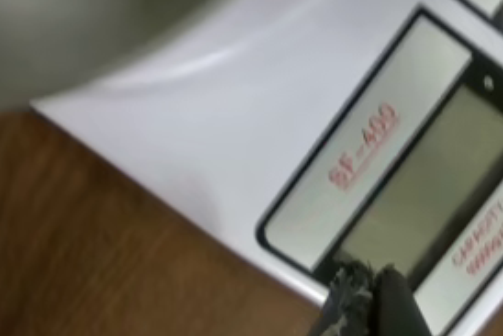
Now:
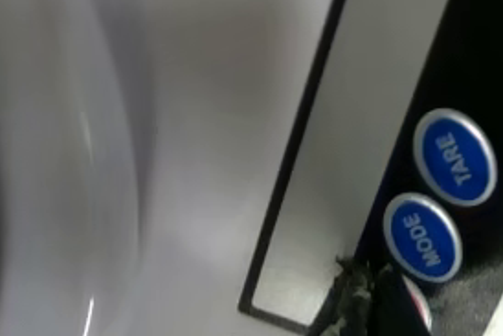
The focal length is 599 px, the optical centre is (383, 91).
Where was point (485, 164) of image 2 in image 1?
out of view
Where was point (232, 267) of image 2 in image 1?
out of view
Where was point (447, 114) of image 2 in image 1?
out of view
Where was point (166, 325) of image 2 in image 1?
out of view
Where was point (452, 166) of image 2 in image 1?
out of view
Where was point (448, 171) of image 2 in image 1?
out of view
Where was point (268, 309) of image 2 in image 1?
out of view
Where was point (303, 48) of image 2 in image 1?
out of view
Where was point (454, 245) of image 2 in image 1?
out of view
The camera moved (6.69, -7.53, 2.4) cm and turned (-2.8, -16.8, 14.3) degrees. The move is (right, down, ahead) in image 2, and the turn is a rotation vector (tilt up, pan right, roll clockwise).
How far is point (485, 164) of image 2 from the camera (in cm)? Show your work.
In image 1: out of view, so can't triangulate
Depth ≈ 8.8 cm
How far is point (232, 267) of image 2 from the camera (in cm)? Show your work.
In image 1: out of view, so can't triangulate
Depth ≈ 9.9 cm
